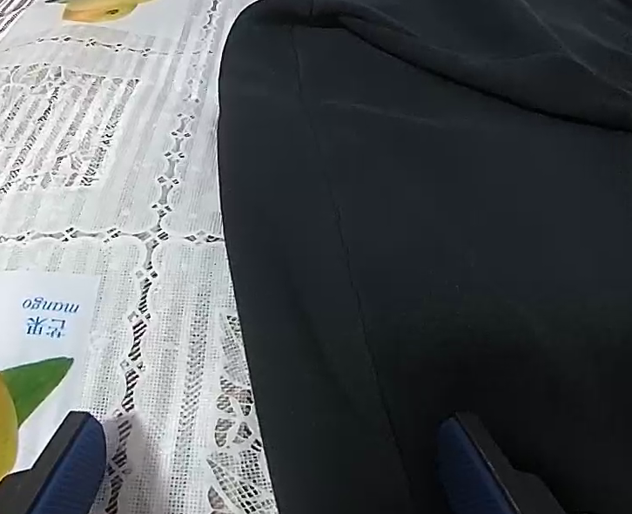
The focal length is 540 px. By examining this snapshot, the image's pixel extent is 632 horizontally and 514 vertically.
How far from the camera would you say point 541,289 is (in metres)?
0.139

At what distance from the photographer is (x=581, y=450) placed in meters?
0.112

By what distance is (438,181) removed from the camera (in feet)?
0.530

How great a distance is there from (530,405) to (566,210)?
72 millimetres

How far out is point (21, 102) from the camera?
0.193 metres

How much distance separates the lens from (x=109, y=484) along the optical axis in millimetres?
105

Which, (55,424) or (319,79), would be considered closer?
(55,424)

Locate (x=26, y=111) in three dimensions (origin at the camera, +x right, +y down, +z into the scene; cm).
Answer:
(-11.6, -6.0, 18.9)

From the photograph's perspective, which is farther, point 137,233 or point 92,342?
point 137,233

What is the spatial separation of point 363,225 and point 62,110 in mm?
131

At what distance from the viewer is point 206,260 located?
0.149 meters

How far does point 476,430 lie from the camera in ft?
0.331

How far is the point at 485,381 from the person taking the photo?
12.2 centimetres

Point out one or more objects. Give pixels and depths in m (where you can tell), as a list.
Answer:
- black sweatshirt (541, 217): 0.157 m
- white lace cloth (71, 165)

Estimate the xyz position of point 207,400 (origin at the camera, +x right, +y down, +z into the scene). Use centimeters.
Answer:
(-2.5, 3.4, 12.1)

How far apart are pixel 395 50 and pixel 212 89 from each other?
0.076 metres

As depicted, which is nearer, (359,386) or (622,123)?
(359,386)

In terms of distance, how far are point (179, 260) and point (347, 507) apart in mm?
82
